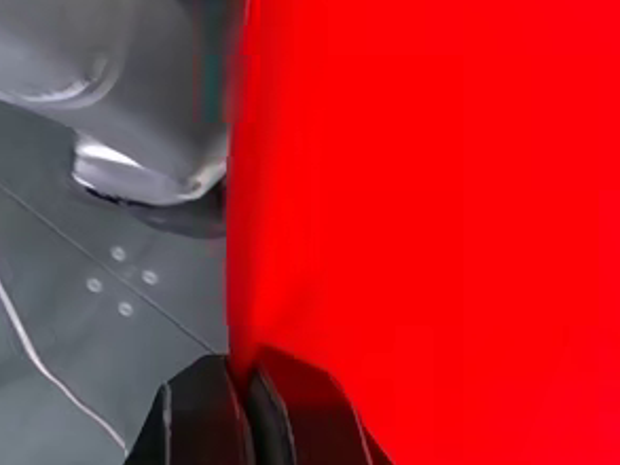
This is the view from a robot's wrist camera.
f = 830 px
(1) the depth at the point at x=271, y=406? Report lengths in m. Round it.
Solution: 0.08
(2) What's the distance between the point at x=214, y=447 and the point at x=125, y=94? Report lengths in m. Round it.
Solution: 0.37
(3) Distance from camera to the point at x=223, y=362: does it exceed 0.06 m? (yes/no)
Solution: yes
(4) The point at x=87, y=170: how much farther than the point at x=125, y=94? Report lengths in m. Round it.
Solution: 0.12
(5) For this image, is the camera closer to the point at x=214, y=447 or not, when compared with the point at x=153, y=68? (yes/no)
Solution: yes
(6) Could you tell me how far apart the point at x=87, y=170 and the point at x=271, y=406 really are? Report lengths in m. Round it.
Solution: 0.49
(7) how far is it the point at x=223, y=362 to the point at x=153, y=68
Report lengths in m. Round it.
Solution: 0.36
